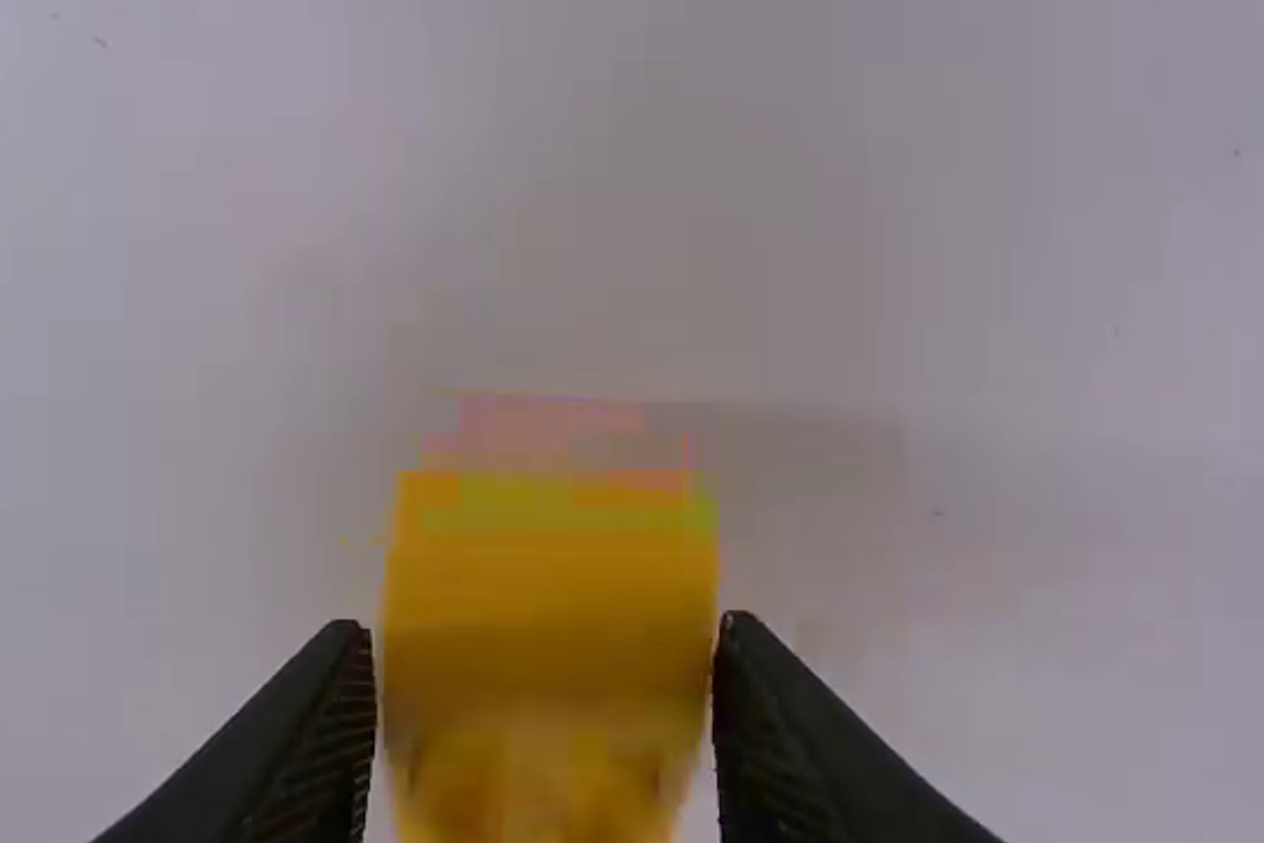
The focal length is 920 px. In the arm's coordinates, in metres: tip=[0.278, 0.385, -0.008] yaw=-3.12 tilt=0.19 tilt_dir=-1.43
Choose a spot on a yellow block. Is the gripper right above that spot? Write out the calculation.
Yellow block: at (552, 590)
Going straight down, the gripper lands at: (542, 666)
Error right in the image ≈ 0.001 m
Error up in the image ≈ 0.010 m
Image right, in the arm's axes = (cos(yaw), sin(yaw)) = (cos(-3.12), sin(-3.12)) = (-1.000, -0.022)
Image up, in the arm's axes = (-sin(yaw), cos(yaw)) = (0.022, -1.000)
Move = error right × image right + error up × image up = 0.001 × (-1.000, -0.022) + 0.010 × (0.022, -1.000) = (-0.001, -0.010) m
Goal = tip + move = (0.278, 0.385) + (-0.001, -0.010) = (0.277, 0.375) m
Length of the move = √((-0.001)² + (-0.010)²) = 0.010 m
Lined up (within 0.02 m)? 0.010 < 0.02, so yes
